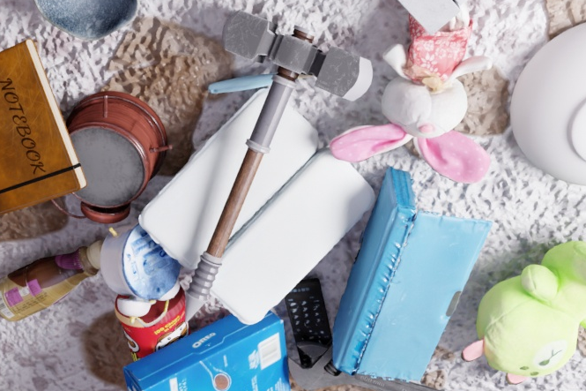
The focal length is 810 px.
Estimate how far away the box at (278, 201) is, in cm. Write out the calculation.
Edge pixels: (181, 265), (316, 130)
Real size: about 20.5 cm
Apparent size = sqrt((316 - 181)^2 + (265 - 130)^2) = 191 px
Distance = focal length * real size / apparent size = 810 * 20.5 / 191 = 86.9 cm
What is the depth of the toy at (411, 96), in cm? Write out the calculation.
Edge pixels: (465, 6), (465, 183)
Real size: about 17.1 cm
Apparent size = 183 - 6 = 177 px
Distance = focal length * real size / apparent size = 810 * 17.1 / 177 = 78.3 cm
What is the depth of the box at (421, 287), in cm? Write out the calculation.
Edge pixels: (408, 173), (337, 369)
Real size: about 23.2 cm
Apparent size = sqrt((408 - 337)^2 + (369 - 173)^2) = 208 px
Distance = focal length * real size / apparent size = 810 * 23.2 / 208 = 90.3 cm
